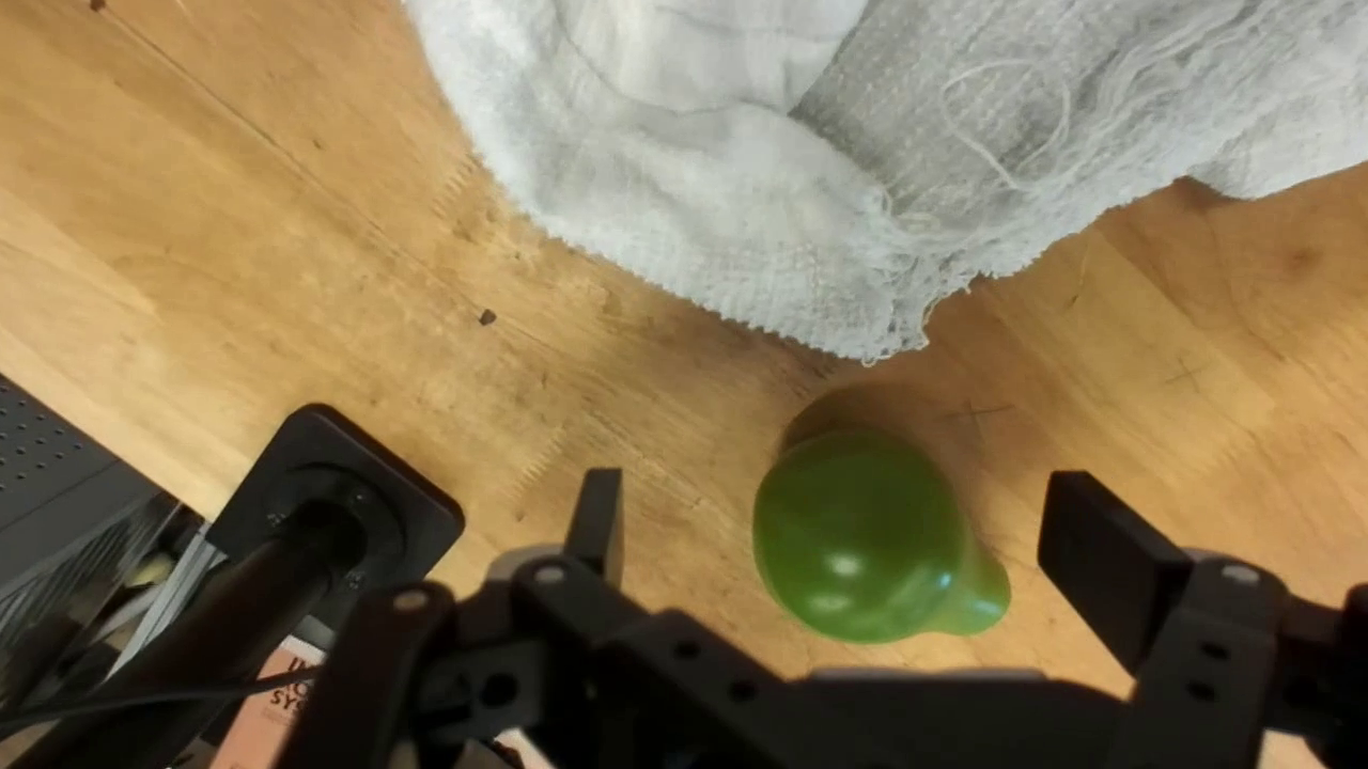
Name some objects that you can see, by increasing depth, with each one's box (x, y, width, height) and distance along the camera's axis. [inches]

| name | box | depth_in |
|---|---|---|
| white cloth | [406, 0, 962, 359] | 7.3 |
| green pear | [753, 430, 257, 213] | 8.4 |
| black metal pole mount | [13, 405, 451, 364] | 11.2 |
| gray perforated metal box | [0, 376, 173, 330] | 37.0 |

